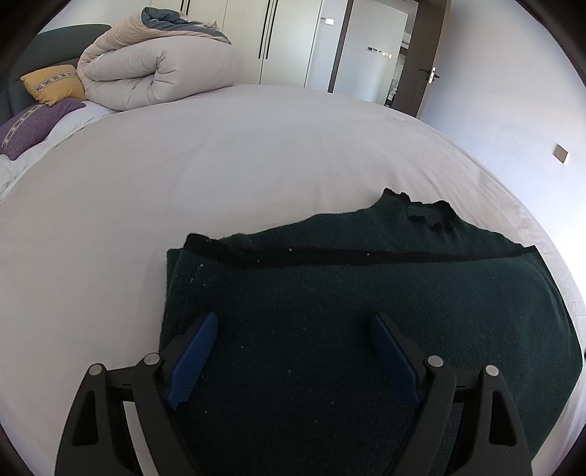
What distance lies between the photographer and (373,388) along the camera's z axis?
92 mm

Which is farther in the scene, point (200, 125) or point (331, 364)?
point (200, 125)

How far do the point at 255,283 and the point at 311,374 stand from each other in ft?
0.187

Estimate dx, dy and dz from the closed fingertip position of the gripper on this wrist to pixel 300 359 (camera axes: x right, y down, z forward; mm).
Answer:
(4, 18, -30)

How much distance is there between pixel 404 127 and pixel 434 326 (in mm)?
727

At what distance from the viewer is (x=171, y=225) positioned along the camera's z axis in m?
0.161

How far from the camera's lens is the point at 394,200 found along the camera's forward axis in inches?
8.20

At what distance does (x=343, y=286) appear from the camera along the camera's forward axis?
0.130m

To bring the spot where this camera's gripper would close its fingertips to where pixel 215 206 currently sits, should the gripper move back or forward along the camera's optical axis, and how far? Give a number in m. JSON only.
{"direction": "forward", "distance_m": 0.053}

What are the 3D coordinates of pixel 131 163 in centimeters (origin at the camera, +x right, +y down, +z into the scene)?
(-21.6, -11.8, 22.6)

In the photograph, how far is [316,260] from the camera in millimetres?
141

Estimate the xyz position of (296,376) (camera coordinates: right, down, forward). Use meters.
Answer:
(0.002, 0.059, 0.094)

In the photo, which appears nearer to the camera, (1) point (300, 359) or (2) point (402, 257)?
(1) point (300, 359)

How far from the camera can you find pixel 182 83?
537 mm

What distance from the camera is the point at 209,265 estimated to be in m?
0.120

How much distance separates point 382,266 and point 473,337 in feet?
0.296

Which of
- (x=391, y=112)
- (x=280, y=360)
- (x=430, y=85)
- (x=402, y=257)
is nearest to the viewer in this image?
(x=280, y=360)

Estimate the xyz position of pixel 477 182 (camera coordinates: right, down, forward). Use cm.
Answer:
(45.7, -17.3, 39.6)

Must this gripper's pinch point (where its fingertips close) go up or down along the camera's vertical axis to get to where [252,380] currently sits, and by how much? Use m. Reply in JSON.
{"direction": "down", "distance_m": 0.025}

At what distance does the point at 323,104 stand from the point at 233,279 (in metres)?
0.718

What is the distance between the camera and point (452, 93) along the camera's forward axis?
119.6cm

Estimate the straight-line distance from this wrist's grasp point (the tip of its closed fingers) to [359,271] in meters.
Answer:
0.050

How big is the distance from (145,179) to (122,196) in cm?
3.4

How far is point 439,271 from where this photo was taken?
15.4cm

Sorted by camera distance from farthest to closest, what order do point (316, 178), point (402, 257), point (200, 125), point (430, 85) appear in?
point (430, 85) → point (200, 125) → point (316, 178) → point (402, 257)

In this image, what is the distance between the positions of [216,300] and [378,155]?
35.1 cm

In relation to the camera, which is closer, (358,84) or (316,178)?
(316,178)
